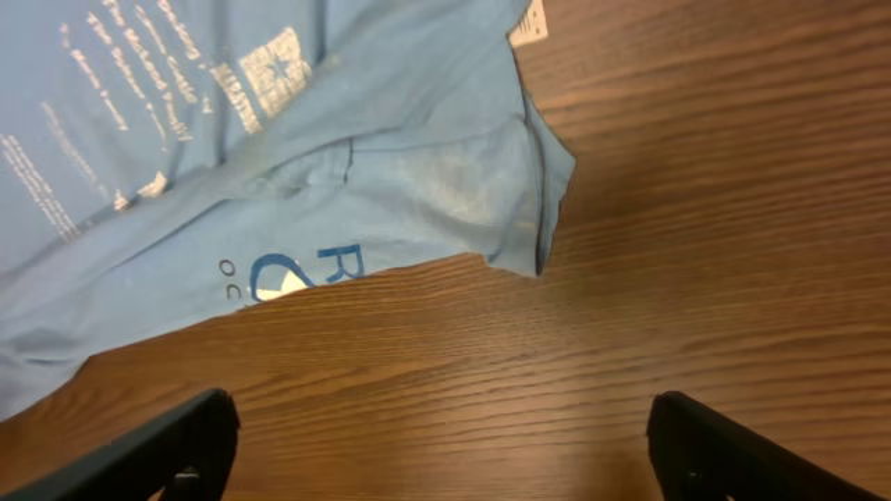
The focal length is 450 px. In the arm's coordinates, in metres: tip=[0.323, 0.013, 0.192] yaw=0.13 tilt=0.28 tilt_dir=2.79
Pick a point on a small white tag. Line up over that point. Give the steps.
Small white tag: at (531, 32)
Going straight down, the gripper lands at: (521, 218)
Gap right in the picture ≈ -0.003 m
Gap up in the picture ≈ 0.102 m
Picture right, in the arm's axes = (cos(yaw), sin(yaw)) = (cos(0.13), sin(0.13)) = (0.992, 0.130)
Picture up, in the arm's axes = (-sin(yaw), cos(yaw)) = (-0.130, 0.992)
Move = gap right × picture right + gap up × picture up = -0.003 × (0.992, 0.130) + 0.102 × (-0.130, 0.992) = (-0.016, 0.101) m
Goal = tip + move = (0.323, 0.013) + (-0.016, 0.101) = (0.307, 0.114) m
Distance to move = √((-0.016)² + 0.101²) = 0.102 m
Lined up before the move (within 0.02 m)? 0.102 ≥ 0.02, so no
